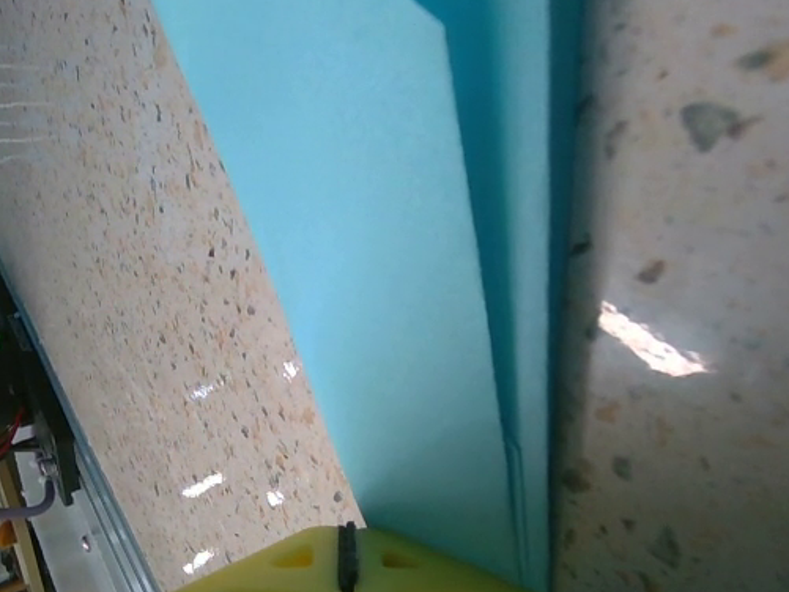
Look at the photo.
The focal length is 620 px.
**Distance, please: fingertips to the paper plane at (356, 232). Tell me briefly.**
Something like 5.0 centimeters.

